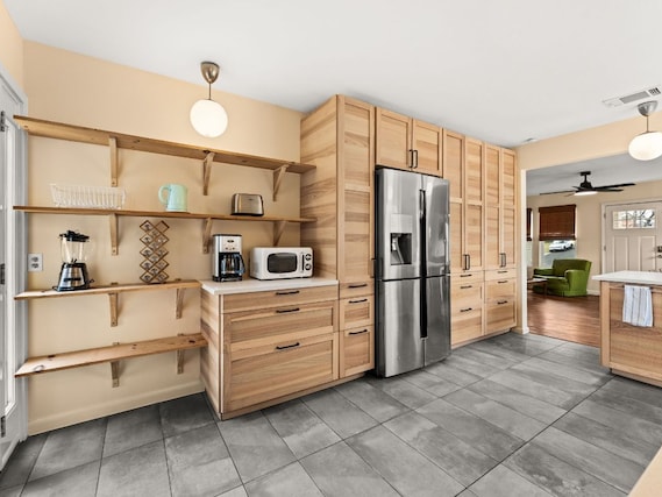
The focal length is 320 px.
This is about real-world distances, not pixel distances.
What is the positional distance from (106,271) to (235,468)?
1.58 metres

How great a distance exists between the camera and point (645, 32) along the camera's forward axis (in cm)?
200

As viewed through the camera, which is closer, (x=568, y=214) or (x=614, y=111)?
(x=614, y=111)

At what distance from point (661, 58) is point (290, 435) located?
3642 millimetres

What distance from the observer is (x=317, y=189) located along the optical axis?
2.86 metres

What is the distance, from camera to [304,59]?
7.42 ft

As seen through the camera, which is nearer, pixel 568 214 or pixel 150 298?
pixel 150 298

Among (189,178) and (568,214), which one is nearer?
(189,178)

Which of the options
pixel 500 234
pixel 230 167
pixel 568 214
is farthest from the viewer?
pixel 568 214

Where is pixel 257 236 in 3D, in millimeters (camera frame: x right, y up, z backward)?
(-665, 105, -2844)

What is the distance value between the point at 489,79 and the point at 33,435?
412 cm

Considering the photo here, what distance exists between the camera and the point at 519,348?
3.60 metres

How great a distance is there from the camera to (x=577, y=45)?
84.4 inches

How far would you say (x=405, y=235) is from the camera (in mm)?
2958

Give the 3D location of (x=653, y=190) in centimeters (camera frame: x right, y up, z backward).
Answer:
(670, 121, -669)

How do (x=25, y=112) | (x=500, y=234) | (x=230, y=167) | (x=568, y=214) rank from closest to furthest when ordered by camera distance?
(x=25, y=112), (x=230, y=167), (x=500, y=234), (x=568, y=214)

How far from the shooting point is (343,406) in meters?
2.34

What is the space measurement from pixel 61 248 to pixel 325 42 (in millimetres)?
2229

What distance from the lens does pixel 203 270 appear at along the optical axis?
2603mm

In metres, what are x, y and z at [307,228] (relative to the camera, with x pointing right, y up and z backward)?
(-0.22, 0.19, -3.00)

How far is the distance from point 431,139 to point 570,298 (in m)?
5.96

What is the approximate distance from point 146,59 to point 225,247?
145 cm

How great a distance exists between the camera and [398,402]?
2.41 metres
